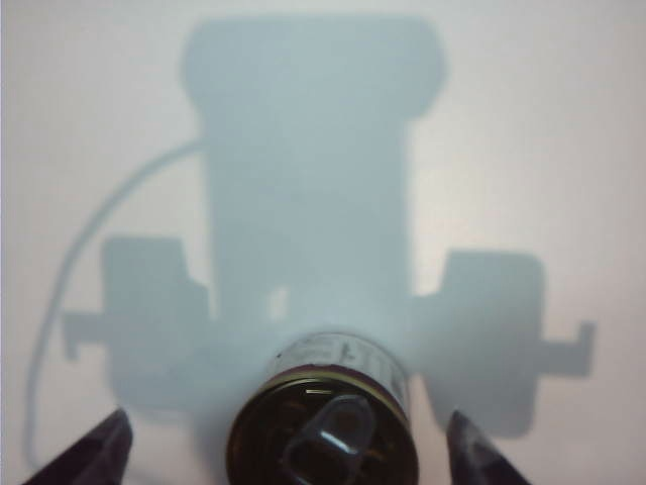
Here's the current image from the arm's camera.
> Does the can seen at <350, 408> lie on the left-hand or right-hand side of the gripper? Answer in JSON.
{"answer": "right"}
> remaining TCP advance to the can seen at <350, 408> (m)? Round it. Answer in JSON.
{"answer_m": 0.02}
